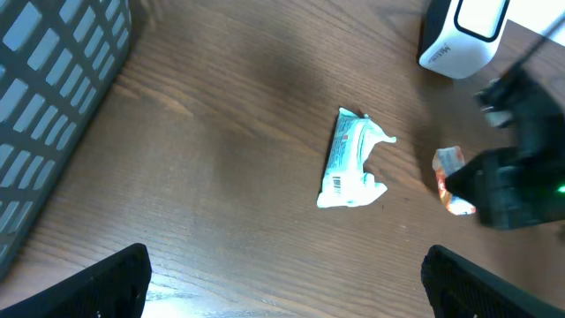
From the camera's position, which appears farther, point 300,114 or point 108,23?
point 300,114

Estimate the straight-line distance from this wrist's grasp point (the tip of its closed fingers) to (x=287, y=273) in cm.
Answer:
25.0

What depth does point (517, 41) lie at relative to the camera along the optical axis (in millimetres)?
489

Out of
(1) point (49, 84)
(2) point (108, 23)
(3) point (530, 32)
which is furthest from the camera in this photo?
(3) point (530, 32)

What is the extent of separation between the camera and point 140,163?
1.020 feet

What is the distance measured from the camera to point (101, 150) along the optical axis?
0.997ft

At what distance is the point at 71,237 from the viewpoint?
0.926 feet

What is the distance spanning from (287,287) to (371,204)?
14.5 centimetres

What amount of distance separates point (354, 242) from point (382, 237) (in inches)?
1.56

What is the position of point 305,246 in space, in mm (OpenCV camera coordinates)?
(25, 102, 337)

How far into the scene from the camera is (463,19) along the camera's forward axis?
14.56 inches

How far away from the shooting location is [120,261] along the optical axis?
84 millimetres

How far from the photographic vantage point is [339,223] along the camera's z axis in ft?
1.15

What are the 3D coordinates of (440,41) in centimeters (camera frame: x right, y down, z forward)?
(20.7, -15.8, 37.9)

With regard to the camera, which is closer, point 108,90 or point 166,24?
point 108,90

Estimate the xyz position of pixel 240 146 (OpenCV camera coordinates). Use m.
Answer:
(-0.053, -0.016, 0.341)

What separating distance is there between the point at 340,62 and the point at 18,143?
1.149 feet

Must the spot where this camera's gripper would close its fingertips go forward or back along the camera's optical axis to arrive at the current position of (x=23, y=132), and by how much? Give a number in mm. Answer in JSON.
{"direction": "forward", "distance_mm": 93}

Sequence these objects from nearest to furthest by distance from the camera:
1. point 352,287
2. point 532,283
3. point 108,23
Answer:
point 108,23, point 352,287, point 532,283

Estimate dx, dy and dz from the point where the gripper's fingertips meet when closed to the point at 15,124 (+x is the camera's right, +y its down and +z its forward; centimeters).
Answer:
(-16.7, -5.5, 8.2)

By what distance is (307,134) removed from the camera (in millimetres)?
364

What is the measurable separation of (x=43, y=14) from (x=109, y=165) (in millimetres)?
173

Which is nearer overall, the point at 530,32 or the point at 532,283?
the point at 532,283

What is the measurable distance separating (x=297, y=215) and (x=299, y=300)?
96mm

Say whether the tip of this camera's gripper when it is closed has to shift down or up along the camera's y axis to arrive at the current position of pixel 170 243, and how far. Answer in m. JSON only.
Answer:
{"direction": "down", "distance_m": 0.055}

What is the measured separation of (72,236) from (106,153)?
88 mm

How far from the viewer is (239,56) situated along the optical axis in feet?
1.19
